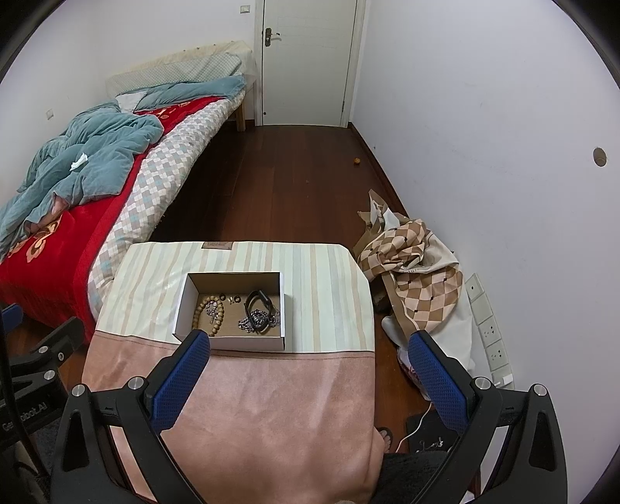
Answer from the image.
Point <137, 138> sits 0.656 m from the camera.
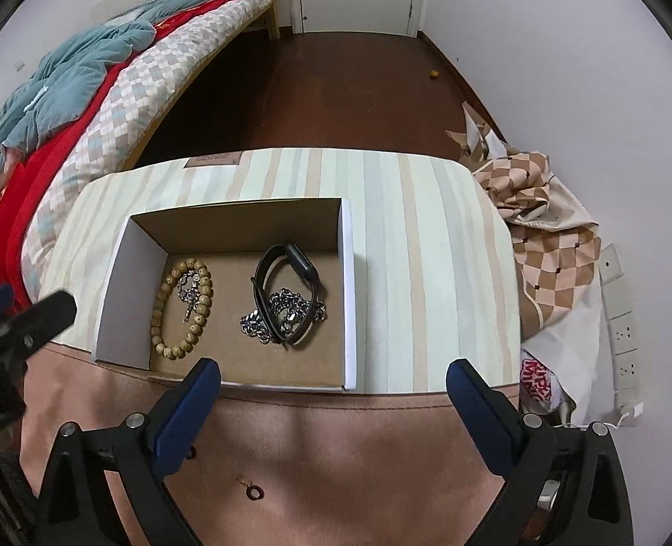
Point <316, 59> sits 1.256 m from the camera.
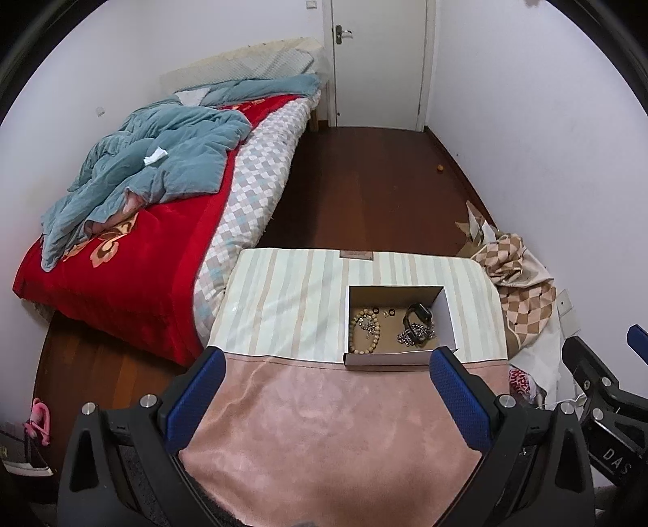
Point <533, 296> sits 0.658 m from the camera.
